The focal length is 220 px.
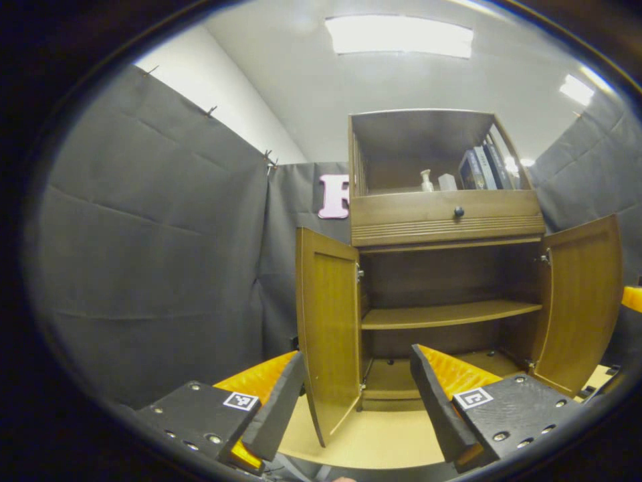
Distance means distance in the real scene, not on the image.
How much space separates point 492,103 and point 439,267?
2587 millimetres

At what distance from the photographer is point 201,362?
2.170 ft

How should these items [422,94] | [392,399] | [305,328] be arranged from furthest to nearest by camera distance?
[422,94] > [392,399] > [305,328]

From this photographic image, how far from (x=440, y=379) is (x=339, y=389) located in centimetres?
37.1

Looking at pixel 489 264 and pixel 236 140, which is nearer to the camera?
pixel 489 264

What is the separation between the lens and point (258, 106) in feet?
7.048

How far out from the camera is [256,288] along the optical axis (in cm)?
106.9

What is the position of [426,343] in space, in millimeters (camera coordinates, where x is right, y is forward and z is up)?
(433, 731, -498)

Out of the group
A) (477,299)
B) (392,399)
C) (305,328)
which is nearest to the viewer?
(305,328)

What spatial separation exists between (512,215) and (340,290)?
537 millimetres

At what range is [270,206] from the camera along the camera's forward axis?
52.17 inches

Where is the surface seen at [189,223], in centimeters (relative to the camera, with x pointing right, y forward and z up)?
(-62.2, 86.8, 9.1)

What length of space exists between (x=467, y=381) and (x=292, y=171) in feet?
5.096

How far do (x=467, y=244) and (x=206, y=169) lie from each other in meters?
1.260

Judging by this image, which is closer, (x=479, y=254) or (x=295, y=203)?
(x=479, y=254)

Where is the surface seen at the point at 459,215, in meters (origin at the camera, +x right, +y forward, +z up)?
(0.366, 0.479, 0.079)

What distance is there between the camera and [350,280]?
1.650ft

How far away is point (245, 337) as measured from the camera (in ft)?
2.903

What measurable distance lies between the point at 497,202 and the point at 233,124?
2.261 m

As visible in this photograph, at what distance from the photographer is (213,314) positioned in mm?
813

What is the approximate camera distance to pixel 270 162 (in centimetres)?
150.5

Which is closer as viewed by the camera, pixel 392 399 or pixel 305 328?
pixel 305 328

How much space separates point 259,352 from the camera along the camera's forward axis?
90.8 cm
